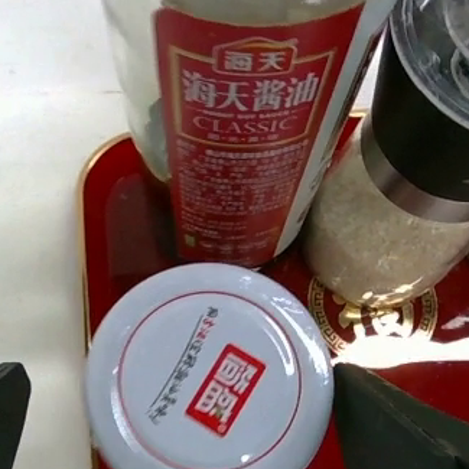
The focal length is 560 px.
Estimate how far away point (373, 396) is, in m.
0.117
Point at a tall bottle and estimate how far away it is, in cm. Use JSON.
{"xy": [241, 54], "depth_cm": 10.1}
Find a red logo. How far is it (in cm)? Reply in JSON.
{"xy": [222, 396], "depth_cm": 13.6}
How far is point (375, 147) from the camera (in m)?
0.158
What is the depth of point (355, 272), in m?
0.210
